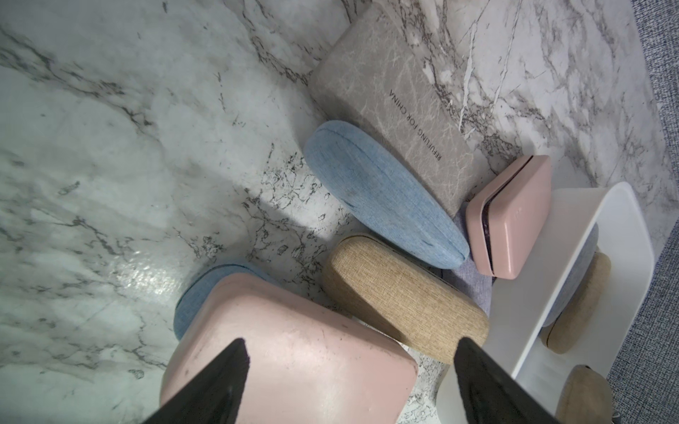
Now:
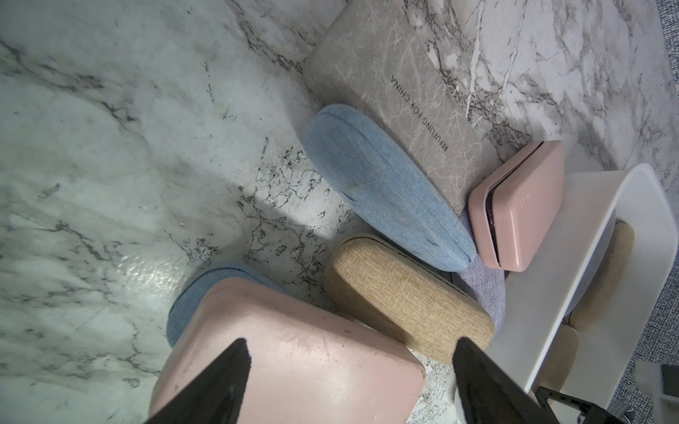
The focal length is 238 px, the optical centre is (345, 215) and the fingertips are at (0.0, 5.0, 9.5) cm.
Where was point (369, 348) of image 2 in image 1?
[365, 343]
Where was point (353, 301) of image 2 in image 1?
[351, 297]
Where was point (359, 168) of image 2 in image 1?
[357, 178]
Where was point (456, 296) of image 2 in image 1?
[449, 291]
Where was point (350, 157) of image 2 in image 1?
[348, 168]
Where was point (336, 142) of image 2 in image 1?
[336, 156]
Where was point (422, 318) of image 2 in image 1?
[418, 313]
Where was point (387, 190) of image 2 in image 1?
[383, 197]
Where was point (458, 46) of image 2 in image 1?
[452, 63]
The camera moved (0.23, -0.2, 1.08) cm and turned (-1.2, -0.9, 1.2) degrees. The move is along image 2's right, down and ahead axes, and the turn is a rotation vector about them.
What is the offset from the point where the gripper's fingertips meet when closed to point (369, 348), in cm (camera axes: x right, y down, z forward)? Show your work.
Same point in image 1: (365, 343)
Lens distortion: small
Without the rotation = (365, 343) rotated by (1.2, 0.9, -1.2) degrees = (371, 336)
Shift in y = 336 − 348 = -12 px
Pixels from centre = 336 − 215 = 121 px
Depth = (focal length × move down − pixels from centre × move ahead) / shift = (238 × (-0.2) − 121 × 1.08) / (-12) = (-47.6 − 130.68) / (-12) = -178.28 / (-12) = 14.9 cm
Right of the camera ≈ 1.5 cm
Down from the camera ≈ 7.8 cm
Offset = (right, down, depth) − fingertips = (1.5, 7.8, 14.9) − (0.0, 5.0, 9.5) = (1.5, 2.8, 5.4) cm
Between the fingers? no
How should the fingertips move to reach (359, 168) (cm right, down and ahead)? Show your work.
Same point in image 1: (357, 178)
Lens distortion: small
Without the rotation = (357, 178) rotated by (1.2, 0.9, -1.2) degrees = (360, 173)
Shift in y = 173 − 168 = 5 px, too small to triangulate
Estimated depth ≈ 13.5 cm
Right of the camera ≈ 0.8 cm
Down from the camera ≈ -2.5 cm
Offset = (right, down, depth) − fingertips = (0.8, -2.5, 13.5) − (0.0, 5.0, 9.5) = (0.8, -7.5, 4.0) cm
Between the fingers? no
